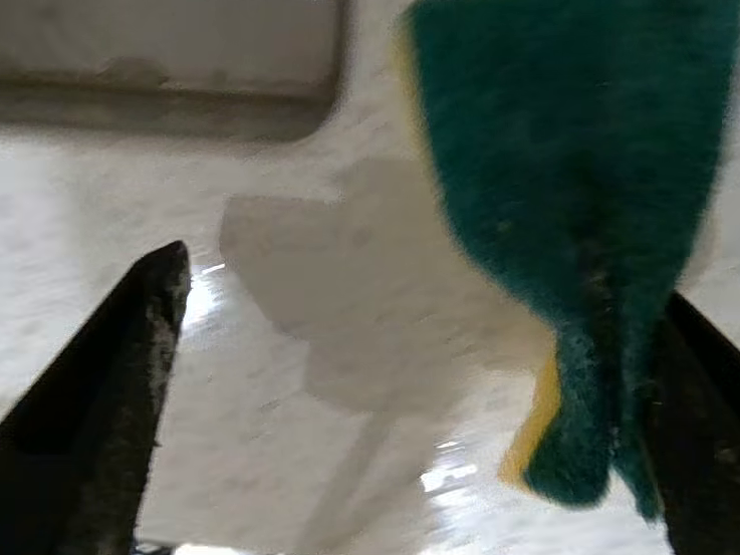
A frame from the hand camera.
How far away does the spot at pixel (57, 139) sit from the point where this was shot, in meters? 0.145 meters or so.
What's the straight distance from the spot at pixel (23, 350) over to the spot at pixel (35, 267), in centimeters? approx 2.3 centimeters
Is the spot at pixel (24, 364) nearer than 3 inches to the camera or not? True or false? False
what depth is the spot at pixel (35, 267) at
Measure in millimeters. Close to 154 millimeters.
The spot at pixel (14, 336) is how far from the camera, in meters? Around 0.158 meters.
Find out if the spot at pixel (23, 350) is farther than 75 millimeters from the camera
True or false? True
